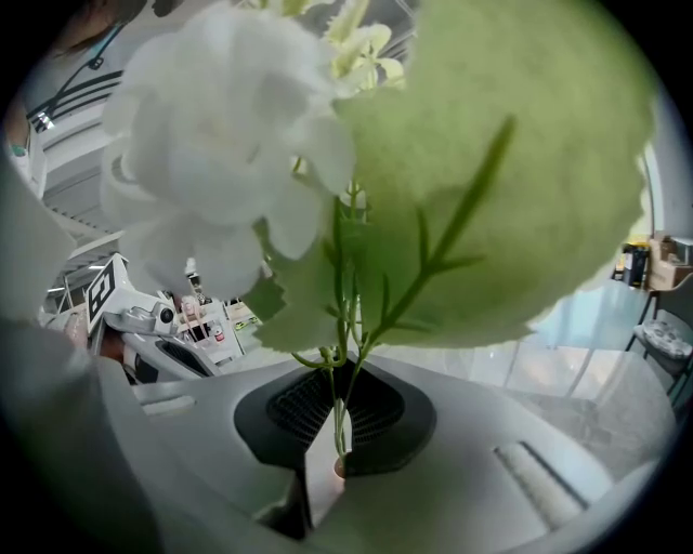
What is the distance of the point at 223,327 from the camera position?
1158 mm

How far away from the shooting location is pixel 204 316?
1.073m

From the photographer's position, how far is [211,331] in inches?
48.99

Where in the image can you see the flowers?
(229, 142)
